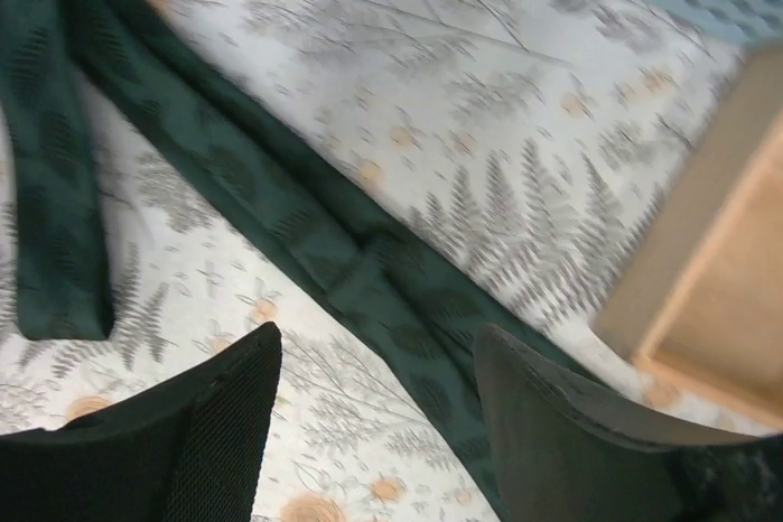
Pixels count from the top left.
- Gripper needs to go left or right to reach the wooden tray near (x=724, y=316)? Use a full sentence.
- Compared with the jaws, the wooden tray near (x=724, y=316) is off to the right.
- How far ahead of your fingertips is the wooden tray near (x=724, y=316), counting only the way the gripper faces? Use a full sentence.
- Ignoring sideways offset, the wooden tray near (x=724, y=316) is ahead of the fingertips along the gripper's axis by 7.0cm.
